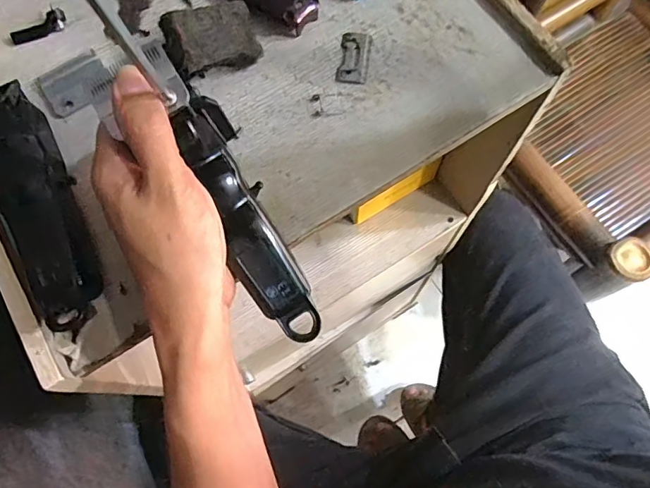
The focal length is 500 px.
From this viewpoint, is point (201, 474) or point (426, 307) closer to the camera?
point (201, 474)

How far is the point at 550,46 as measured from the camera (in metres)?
0.35

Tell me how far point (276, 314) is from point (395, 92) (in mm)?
176

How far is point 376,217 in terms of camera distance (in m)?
0.62

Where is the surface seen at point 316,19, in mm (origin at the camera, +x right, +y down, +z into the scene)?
(-7, -166, 373)

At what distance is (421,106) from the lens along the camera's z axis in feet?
1.15

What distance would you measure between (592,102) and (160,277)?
959 millimetres

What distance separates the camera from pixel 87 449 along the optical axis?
0.58 metres

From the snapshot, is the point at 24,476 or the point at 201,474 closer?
the point at 201,474

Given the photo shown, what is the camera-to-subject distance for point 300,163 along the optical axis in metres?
0.34

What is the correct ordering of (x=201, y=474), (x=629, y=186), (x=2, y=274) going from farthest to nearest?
(x=629, y=186) > (x=2, y=274) > (x=201, y=474)

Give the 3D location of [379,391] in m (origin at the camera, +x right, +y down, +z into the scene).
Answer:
(0.125, 0.339, 1.157)

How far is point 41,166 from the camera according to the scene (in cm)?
31.3

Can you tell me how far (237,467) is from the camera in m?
0.29

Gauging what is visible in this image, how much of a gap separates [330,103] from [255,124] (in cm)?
5.4

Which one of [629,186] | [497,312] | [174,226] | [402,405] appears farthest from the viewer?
[402,405]

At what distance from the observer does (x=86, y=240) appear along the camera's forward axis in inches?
12.35

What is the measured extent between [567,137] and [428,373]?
1.910 ft

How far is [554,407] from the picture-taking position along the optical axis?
0.56m

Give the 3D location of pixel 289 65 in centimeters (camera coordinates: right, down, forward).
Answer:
(-2.6, -12.8, 36.4)

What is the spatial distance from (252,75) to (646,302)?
609 mm

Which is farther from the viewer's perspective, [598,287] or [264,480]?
[598,287]

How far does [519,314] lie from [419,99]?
398 mm
